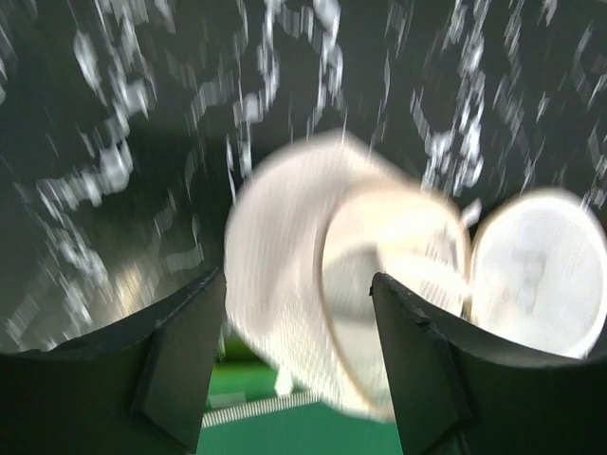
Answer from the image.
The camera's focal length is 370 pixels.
What depth would a depth sensor at the camera report for point (351, 210)? A rough figure will do. Reply in plain English.
It's 259 millimeters away.
Which has more distance from the camera: point (27, 371) or point (196, 347)? Reply in plain English.
That's point (196, 347).
Please give distance of point (561, 270) from point (27, 371). A rough figure will do. Reply in plain English.
Around 404 millimeters, point to point.
